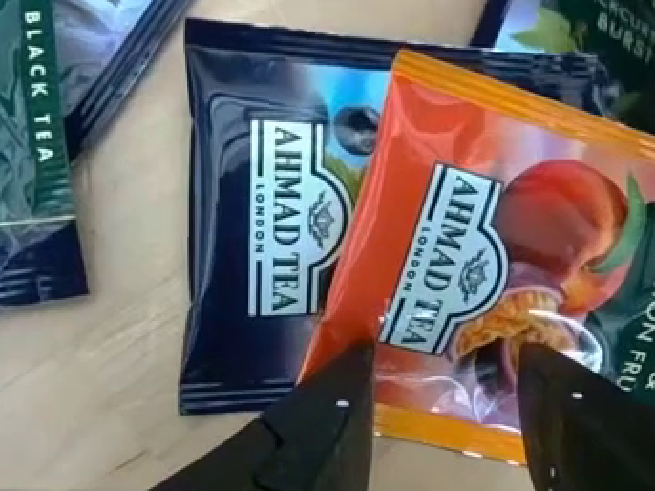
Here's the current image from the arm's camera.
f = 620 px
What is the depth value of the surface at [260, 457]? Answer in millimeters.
Looks like 62 millimeters.
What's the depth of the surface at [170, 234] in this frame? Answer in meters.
0.105 meters from the camera.
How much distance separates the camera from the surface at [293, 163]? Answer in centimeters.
It's 10.6 centimeters away.
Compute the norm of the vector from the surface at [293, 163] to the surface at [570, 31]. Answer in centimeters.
Just about 6.9 centimeters.
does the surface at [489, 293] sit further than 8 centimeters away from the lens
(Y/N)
Y
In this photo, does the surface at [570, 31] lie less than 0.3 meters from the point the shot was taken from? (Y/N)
Y
